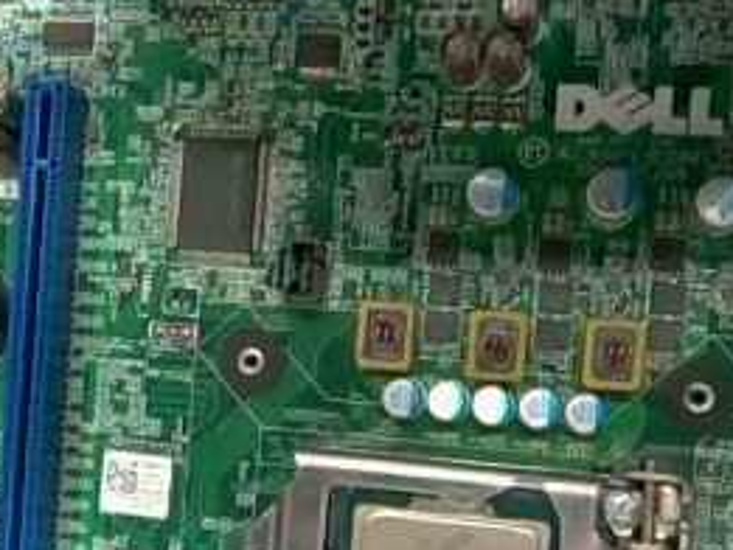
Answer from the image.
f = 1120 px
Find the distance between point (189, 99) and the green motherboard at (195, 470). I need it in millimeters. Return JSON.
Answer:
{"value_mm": 67}
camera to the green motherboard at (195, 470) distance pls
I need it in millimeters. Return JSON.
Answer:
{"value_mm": 197}
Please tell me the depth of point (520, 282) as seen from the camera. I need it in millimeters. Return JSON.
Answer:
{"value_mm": 193}
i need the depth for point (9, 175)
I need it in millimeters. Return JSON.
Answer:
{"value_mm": 204}
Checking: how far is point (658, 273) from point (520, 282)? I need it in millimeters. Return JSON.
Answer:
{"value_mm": 22}
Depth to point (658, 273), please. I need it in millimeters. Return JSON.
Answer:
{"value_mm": 190}
